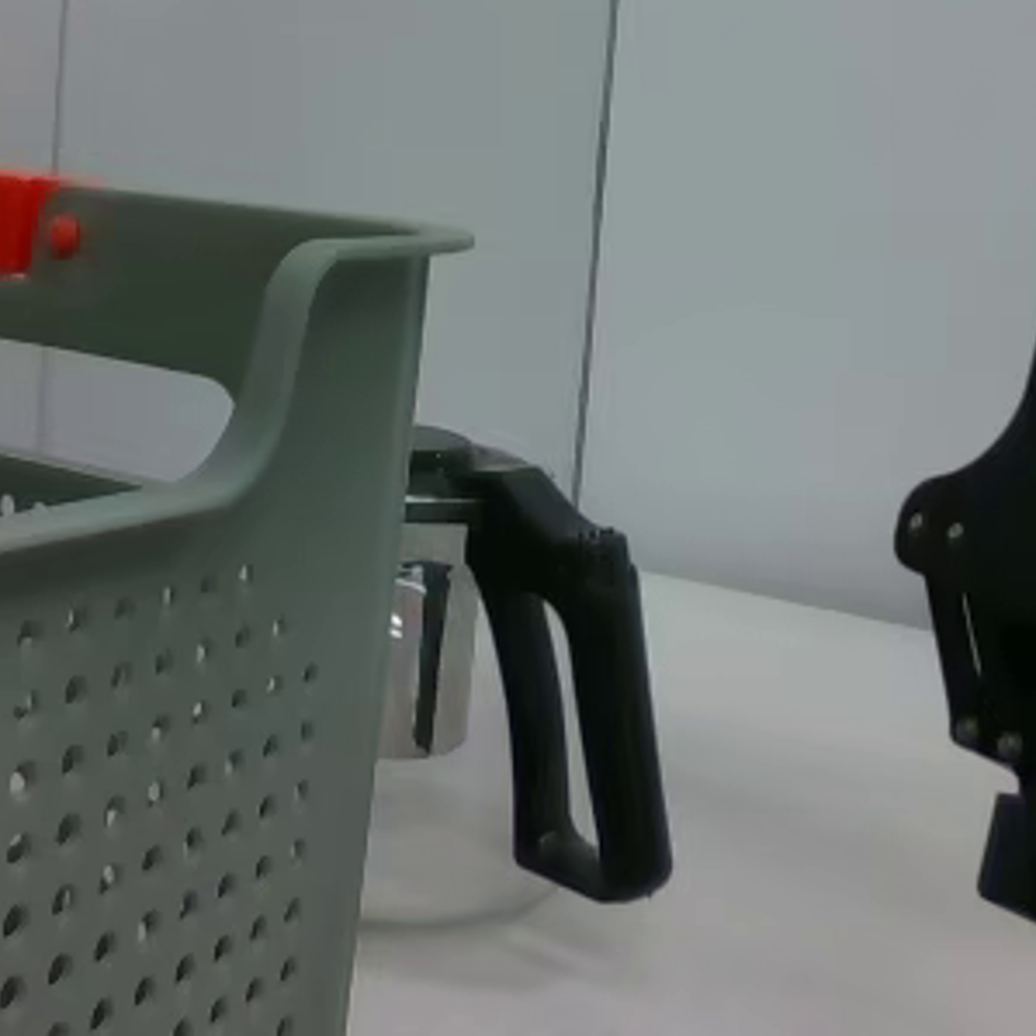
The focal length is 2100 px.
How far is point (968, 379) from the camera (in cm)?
90.4
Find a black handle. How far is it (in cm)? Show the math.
Pixel: (535, 552)
Endpoints: (538, 472), (605, 903)
Apparent size = √((605 − 538)² + (903 − 472)²) = 436 px
Physical size ≈ 10.8 cm
Depth = focal length × physical size ÷ apparent size = 2100 × 10.8 ÷ 436 = 52.0 cm
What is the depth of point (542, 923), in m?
0.57
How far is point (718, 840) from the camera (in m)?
0.64
